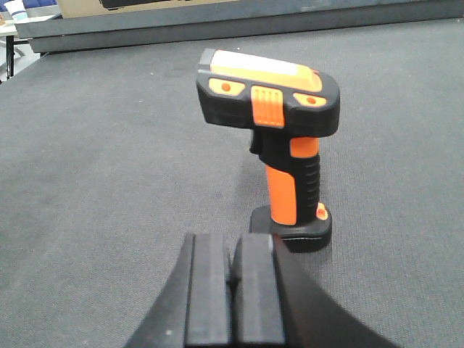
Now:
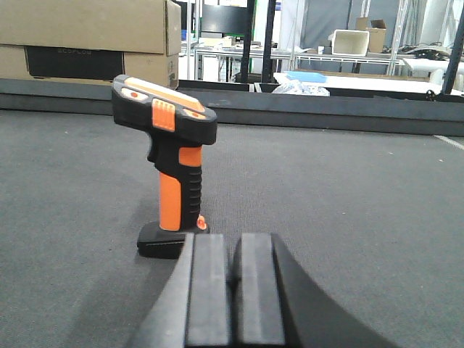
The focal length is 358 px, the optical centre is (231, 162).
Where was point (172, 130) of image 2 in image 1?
[281, 125]
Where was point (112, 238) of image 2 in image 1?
[221, 222]
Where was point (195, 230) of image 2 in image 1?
[314, 222]
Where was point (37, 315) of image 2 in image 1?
hidden
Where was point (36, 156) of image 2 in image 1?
[129, 111]
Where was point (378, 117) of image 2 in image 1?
out of view
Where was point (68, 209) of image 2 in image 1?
[170, 184]
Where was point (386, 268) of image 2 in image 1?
out of view
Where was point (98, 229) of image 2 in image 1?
[205, 210]
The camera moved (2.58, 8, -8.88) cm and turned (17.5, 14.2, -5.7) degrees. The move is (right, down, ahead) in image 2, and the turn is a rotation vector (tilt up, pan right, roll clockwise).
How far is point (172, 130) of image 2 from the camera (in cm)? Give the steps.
In image 1: (281, 125)
Lens distortion: small
With the camera's turn undone = (281, 125) rotated by (-17.5, -14.2, 5.7) degrees = (189, 237)
Disparity in y = 237 - 130 = 107 px
Pixels from centre = 237 - 162 = 75 px
Depth = (focal length · move down - pixels from centre · move ahead) / disparity = (358 · 8 - 75 · (-8.88)) / 107 = (2864 - (-666)) / 107 = 3530 / 107 = 33.0 cm
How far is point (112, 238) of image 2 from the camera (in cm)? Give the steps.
In image 1: (221, 222)
Lens distortion: small
With the camera's turn undone = (221, 222) rotated by (-17.5, -14.2, 5.7) degrees = (110, 344)
Disparity in y = 344 - 238 = 106 px
Pixels from centre = 344 - 162 = 182 px
Depth = (focal length · move down - pixels from centre · move ahead) / disparity = (358 · 8 - 182 · (-8.88)) / 106 = (2864 - (-1616.16)) / 106 = 4480.16 / 106 = 42.3 cm
